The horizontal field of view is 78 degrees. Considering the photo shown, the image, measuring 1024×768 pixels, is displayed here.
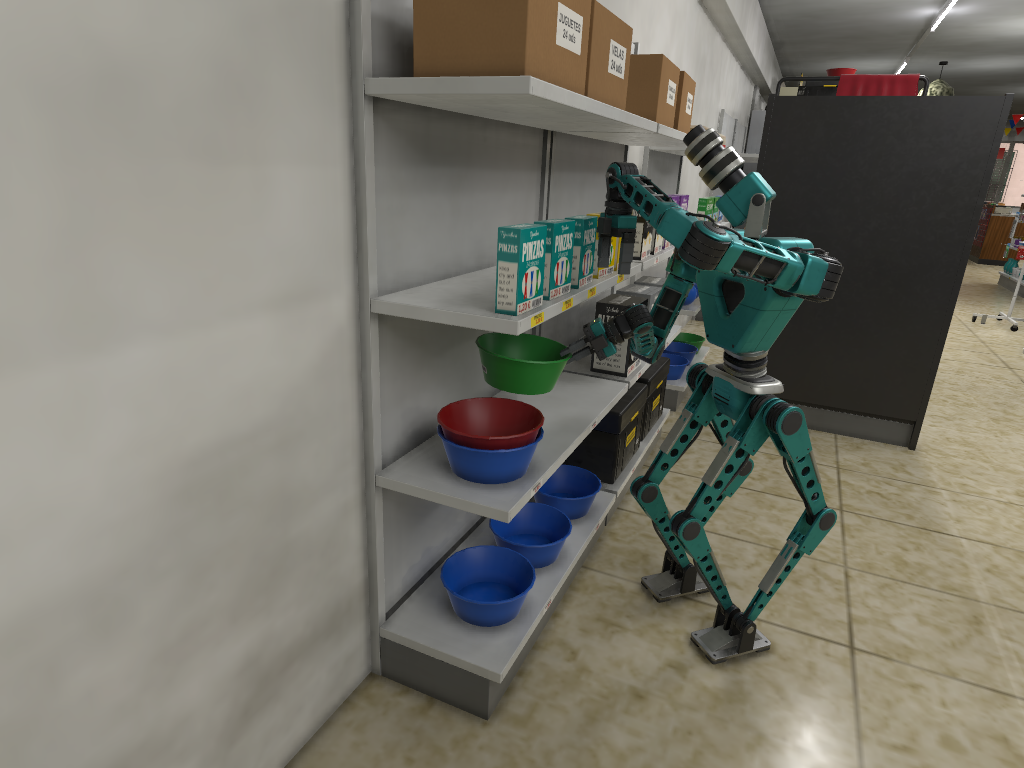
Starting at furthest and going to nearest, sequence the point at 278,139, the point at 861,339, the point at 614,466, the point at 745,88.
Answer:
the point at 745,88
the point at 861,339
the point at 614,466
the point at 278,139

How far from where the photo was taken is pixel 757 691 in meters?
1.692

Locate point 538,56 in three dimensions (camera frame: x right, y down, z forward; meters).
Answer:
(0.048, -0.594, 1.142)

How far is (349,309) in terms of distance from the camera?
4.411ft

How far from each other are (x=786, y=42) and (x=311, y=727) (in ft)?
25.793

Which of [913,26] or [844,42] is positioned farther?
[844,42]

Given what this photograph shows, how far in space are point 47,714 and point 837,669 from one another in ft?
6.048

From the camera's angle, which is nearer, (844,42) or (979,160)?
(979,160)

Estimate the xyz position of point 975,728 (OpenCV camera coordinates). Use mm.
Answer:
(1184, 880, 1609)

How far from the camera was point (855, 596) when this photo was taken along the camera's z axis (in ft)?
6.889

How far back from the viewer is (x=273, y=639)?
130.8cm

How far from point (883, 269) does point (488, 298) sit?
2566 millimetres

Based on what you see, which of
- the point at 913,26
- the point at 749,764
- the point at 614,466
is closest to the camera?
the point at 749,764

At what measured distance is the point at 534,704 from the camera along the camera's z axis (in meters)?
1.617

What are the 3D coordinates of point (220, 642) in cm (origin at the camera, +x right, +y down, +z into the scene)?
(-54.3, 48.1, 117.3)

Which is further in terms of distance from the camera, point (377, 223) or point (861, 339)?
point (861, 339)

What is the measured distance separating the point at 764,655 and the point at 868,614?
1.499ft

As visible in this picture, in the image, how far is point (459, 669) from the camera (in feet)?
5.092

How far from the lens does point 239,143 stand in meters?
1.017

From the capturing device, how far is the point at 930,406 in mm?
3951

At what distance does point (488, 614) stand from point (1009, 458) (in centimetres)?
308.9

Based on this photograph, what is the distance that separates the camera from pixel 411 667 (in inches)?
63.92

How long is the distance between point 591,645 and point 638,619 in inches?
7.86
